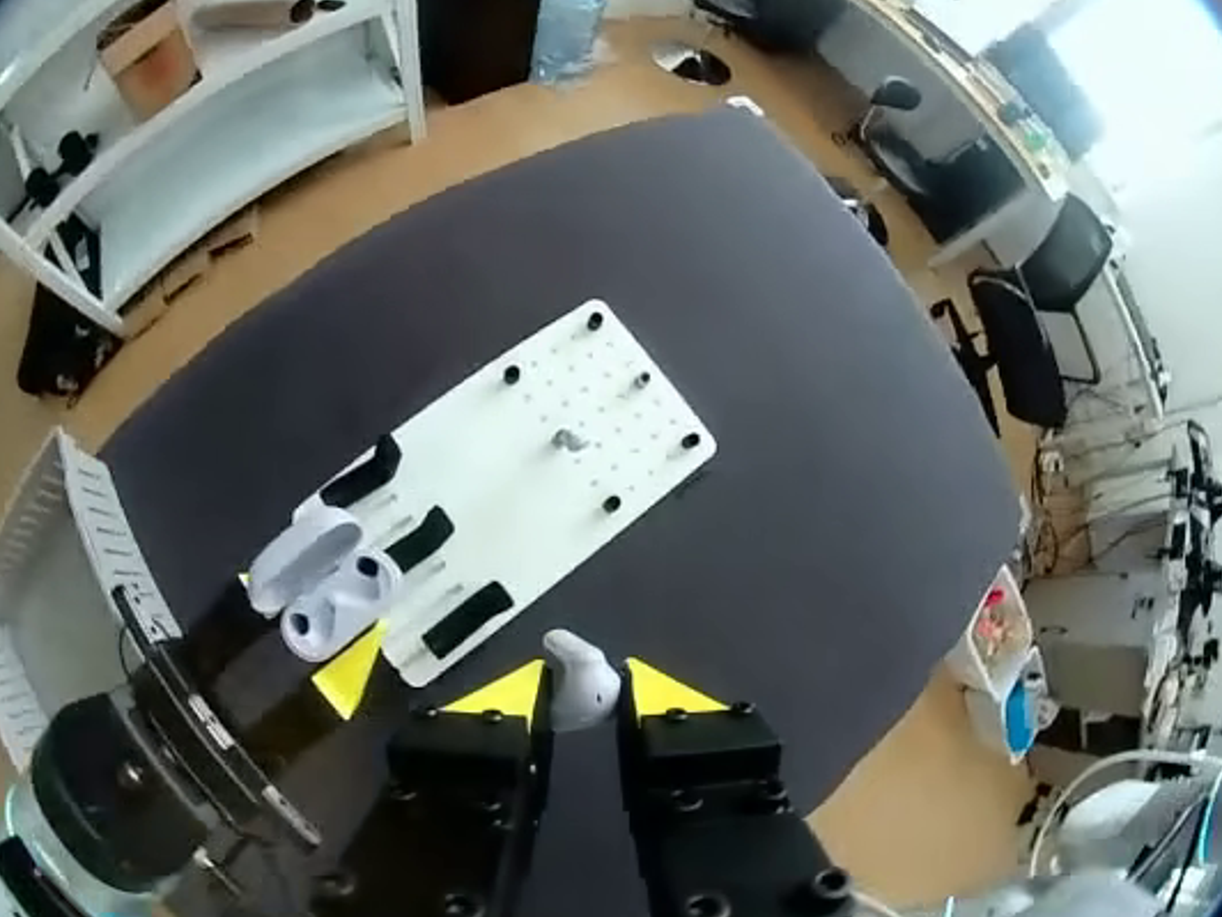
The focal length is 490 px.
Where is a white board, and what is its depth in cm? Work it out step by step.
Position in the image: (524, 497)
Edge pixels: (434, 402), (569, 571)
Apparent span = √((569 - 434)² + (571 - 402)²) = 216 px
Actual span ≈ 15.8 cm
Depth = focal length · actual span / apparent span = 490 · 15.8 / 216 = 35.8 cm
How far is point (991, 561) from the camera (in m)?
0.445
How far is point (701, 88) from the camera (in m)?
1.411
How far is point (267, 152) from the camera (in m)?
0.893
